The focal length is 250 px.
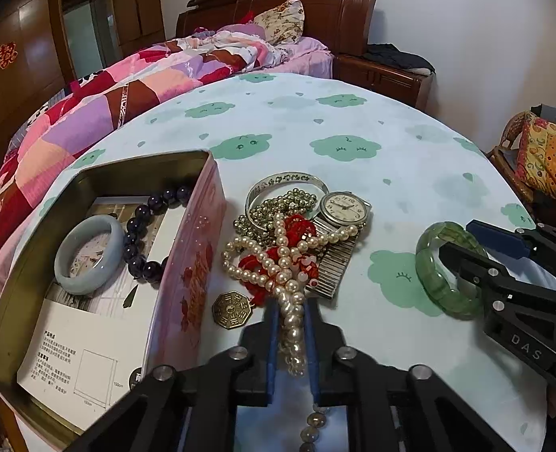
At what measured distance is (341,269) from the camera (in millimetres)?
143

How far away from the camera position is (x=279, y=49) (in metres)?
1.066

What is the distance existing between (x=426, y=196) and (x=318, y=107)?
18.5cm

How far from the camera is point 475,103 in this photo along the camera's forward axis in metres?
1.038

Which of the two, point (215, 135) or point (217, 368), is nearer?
point (217, 368)

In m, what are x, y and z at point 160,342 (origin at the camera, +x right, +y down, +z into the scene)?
(-0.047, 0.045, 0.082)

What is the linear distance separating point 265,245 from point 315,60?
136.2 cm

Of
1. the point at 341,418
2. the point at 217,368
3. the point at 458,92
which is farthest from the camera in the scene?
the point at 458,92

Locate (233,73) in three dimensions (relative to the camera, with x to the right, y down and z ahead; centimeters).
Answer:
(-20.4, -68.8, 94.3)

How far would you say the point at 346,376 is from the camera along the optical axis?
6.6 centimetres

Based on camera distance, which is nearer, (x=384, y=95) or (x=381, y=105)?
(x=381, y=105)

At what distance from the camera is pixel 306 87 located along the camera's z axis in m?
0.340

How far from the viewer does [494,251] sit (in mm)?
134

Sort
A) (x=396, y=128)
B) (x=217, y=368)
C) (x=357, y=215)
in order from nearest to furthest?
(x=217, y=368)
(x=357, y=215)
(x=396, y=128)

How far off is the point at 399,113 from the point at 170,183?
0.295m

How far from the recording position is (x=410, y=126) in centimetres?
26.0

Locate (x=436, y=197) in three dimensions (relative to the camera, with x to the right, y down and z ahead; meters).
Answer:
(0.136, -0.027, 0.182)

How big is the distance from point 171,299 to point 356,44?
1.601 metres

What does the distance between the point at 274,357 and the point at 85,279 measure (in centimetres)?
14.3

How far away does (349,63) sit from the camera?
1150mm

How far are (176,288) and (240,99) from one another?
1.010 feet

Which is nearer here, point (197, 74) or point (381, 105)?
point (381, 105)

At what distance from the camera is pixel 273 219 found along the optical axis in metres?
0.159
